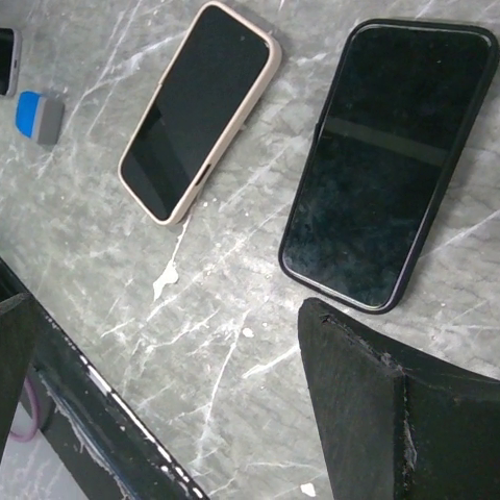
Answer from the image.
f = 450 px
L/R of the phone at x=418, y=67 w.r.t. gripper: Right.
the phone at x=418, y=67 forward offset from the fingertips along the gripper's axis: 13.6cm.
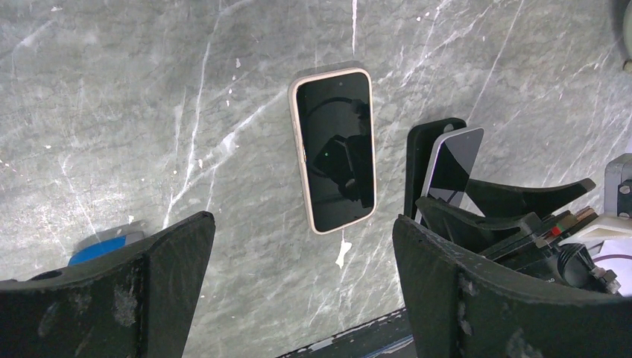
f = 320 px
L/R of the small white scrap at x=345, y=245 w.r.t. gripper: Right.
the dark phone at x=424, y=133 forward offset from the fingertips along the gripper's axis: 17.2cm.
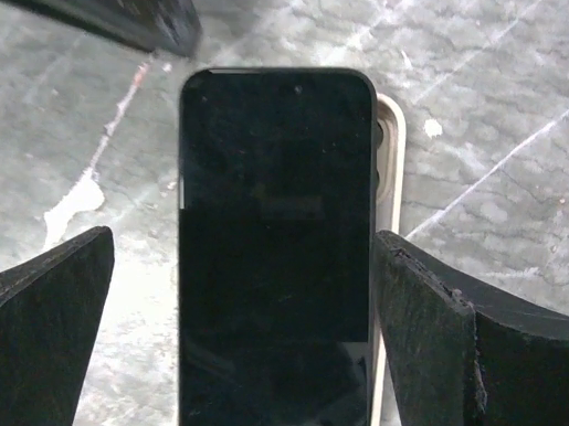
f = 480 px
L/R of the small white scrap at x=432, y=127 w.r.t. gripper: Right.
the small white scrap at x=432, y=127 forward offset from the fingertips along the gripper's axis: 5.6cm.
